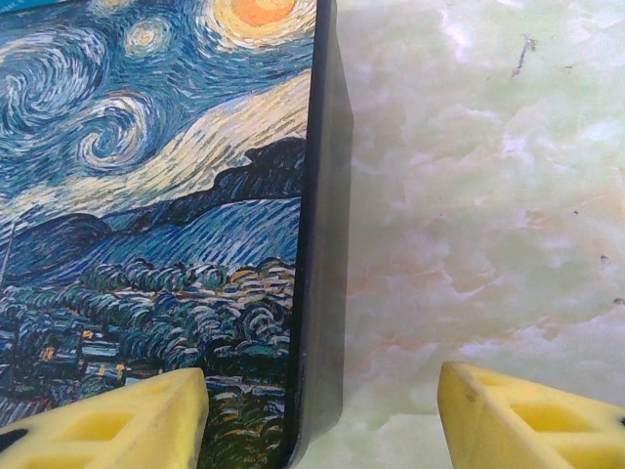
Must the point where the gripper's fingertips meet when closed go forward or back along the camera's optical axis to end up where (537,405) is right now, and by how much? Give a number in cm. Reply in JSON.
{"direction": "back", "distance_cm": 2.2}

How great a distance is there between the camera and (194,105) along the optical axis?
13.0 centimetres

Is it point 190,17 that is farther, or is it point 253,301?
point 190,17

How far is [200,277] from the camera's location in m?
0.107

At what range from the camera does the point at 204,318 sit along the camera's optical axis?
10.3 cm

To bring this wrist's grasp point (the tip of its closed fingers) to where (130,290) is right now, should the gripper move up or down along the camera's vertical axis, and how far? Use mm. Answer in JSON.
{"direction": "up", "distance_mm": 20}

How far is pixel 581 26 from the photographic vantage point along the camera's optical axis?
0.665ft

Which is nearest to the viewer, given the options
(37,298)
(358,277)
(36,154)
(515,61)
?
(37,298)

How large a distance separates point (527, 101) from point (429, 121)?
50 millimetres

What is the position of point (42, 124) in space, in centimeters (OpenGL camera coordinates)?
(-10.6, 4.3, -14.6)

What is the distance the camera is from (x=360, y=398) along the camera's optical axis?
16.6 cm

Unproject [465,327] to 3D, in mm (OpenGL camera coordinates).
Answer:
(66, -41, -166)

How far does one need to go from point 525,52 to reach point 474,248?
117mm

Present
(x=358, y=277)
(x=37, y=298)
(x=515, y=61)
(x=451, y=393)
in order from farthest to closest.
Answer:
(x=515, y=61)
(x=358, y=277)
(x=37, y=298)
(x=451, y=393)

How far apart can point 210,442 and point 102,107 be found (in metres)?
0.122

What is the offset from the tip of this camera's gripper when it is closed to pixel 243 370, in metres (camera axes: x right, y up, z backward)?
(-0.020, 0.003, -0.002)

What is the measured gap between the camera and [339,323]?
0.179 meters

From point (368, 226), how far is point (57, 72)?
0.497 ft

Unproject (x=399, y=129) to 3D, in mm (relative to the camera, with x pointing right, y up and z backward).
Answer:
(46, 58, -207)

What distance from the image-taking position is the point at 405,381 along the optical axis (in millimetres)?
164

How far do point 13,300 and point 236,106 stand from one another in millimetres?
95

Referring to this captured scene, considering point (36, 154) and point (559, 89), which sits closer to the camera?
point (36, 154)

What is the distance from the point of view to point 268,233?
0.107 meters

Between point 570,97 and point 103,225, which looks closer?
point 103,225

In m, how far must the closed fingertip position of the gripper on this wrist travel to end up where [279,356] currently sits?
0.012

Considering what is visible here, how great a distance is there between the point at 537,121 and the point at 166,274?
0.617 feet

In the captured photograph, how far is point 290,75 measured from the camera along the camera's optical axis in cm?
12.5
